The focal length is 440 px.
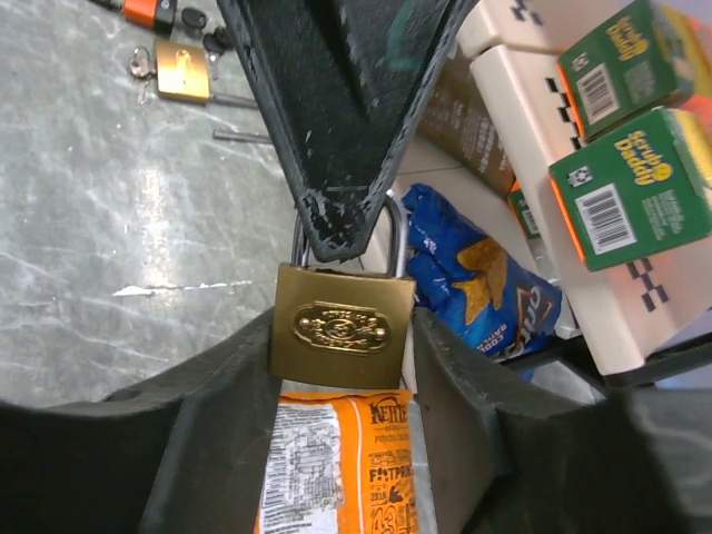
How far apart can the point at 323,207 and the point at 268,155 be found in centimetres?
36.4

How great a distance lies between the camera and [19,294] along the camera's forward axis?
305mm

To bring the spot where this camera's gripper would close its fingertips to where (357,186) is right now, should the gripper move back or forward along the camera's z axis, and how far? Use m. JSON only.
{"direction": "back", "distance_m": 0.042}

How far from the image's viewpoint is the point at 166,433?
61 millimetres

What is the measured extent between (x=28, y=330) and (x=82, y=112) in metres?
0.18

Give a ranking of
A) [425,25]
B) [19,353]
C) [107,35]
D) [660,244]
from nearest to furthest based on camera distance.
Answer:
[425,25], [660,244], [19,353], [107,35]

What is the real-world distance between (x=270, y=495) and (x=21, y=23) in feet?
1.42

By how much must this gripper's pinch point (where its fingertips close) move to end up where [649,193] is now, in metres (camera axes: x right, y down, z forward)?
(0.156, -0.056, 0.080)

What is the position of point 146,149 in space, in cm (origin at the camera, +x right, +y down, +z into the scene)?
(-19.2, -10.1, 38.3)

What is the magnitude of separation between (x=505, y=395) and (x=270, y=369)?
0.07m

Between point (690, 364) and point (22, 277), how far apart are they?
17.78 inches

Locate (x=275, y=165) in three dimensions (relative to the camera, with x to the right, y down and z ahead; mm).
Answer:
(-91, -102, 448)

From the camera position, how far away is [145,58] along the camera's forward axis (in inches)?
16.04

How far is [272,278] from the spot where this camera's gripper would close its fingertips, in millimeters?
272

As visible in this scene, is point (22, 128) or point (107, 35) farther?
point (107, 35)

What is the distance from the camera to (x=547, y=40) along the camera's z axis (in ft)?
1.12

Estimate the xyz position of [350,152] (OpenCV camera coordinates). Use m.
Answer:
(-0.003, -0.027, 0.105)

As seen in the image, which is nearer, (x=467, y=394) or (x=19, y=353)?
(x=467, y=394)

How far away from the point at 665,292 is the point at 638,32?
180 millimetres

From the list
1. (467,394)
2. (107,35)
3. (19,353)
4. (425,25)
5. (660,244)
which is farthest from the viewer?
(107,35)

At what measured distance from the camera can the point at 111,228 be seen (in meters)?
0.35

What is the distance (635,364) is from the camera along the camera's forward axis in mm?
265

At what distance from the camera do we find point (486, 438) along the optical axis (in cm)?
5.8

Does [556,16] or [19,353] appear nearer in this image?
[19,353]

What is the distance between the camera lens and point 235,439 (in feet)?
0.30

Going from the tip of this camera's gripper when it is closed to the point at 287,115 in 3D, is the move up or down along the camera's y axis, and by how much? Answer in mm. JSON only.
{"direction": "up", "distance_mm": 53}

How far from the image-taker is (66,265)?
0.33 metres
